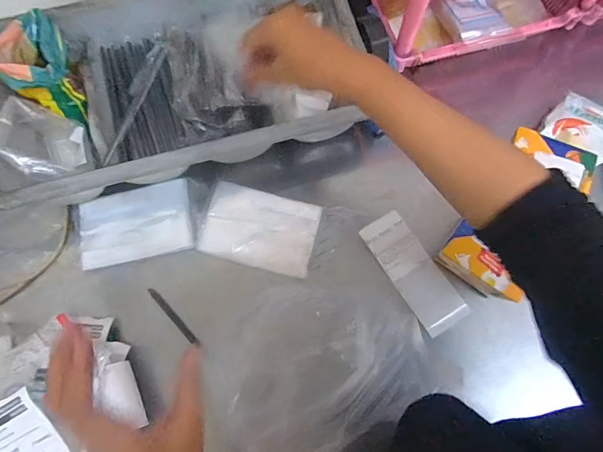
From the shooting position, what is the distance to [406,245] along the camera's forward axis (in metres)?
0.523

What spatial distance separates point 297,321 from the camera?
492mm

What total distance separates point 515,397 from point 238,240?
394 millimetres

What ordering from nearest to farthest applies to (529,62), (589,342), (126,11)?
(589,342), (126,11), (529,62)

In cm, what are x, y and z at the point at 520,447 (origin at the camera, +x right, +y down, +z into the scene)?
(19.6, 19.9, 34.2)

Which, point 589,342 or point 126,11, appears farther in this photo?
point 126,11

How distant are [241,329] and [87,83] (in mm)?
392

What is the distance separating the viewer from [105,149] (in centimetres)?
51.4

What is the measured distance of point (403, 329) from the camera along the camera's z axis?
0.503 m

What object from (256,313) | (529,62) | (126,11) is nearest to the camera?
(256,313)

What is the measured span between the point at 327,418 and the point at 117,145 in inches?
17.44

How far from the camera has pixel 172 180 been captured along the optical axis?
54.3 centimetres

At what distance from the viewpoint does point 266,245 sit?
51.8 cm

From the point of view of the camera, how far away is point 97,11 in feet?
1.763

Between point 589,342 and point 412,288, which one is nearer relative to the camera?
point 589,342

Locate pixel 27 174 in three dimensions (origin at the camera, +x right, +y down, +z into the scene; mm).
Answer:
(-337, -62, 468)

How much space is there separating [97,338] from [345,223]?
35.2cm

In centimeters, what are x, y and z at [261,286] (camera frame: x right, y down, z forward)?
(-5.3, 8.1, 50.2)

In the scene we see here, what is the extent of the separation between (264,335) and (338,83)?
12.24 inches

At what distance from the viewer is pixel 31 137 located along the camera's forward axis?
526 millimetres

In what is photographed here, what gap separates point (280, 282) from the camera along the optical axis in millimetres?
507

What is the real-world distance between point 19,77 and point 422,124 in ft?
1.574
